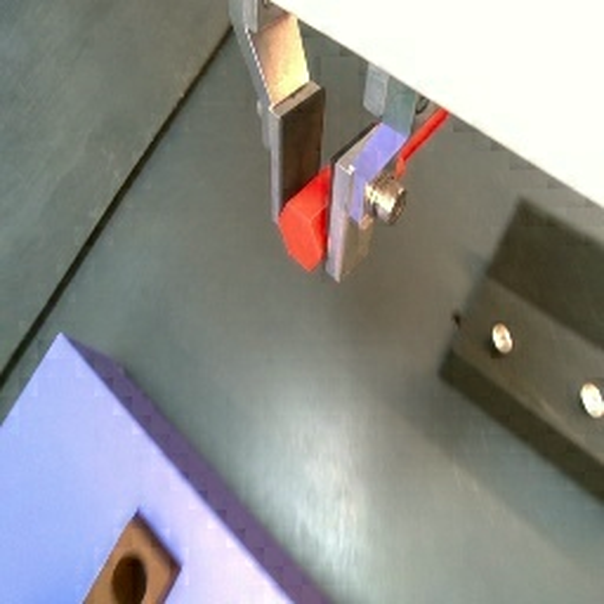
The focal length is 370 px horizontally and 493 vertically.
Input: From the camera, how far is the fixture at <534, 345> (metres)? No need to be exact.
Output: The fixture at <534, 345> is at a depth of 0.22 m.
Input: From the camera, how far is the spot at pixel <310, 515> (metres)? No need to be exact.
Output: The spot at pixel <310, 515> is at a depth of 0.22 m.
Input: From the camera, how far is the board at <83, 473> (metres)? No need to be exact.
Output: The board at <83, 473> is at a depth of 0.20 m.
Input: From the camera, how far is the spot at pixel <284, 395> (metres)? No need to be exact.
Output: The spot at pixel <284, 395> is at a depth of 0.25 m.
